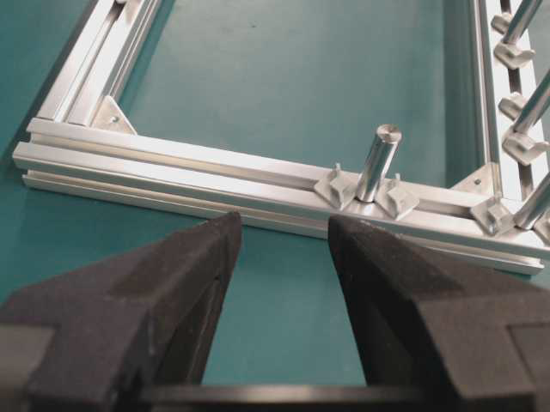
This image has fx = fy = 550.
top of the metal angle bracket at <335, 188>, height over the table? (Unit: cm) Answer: approximately 3.2 cm
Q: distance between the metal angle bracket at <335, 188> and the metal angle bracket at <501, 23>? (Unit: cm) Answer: approximately 19.9 cm
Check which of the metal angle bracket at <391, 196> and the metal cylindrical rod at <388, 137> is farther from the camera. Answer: the metal angle bracket
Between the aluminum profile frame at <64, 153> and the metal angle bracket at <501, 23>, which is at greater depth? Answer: the metal angle bracket
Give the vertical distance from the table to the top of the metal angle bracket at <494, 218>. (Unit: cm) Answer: approximately 3.5 cm
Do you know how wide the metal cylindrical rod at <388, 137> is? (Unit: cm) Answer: approximately 1.3 cm
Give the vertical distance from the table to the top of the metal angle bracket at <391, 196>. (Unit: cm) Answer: approximately 3.4 cm
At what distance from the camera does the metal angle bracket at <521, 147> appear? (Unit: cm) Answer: approximately 32.9 cm
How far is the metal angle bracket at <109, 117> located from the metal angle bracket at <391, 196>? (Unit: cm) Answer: approximately 17.5 cm
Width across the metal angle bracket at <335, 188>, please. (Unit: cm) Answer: approximately 2.0 cm
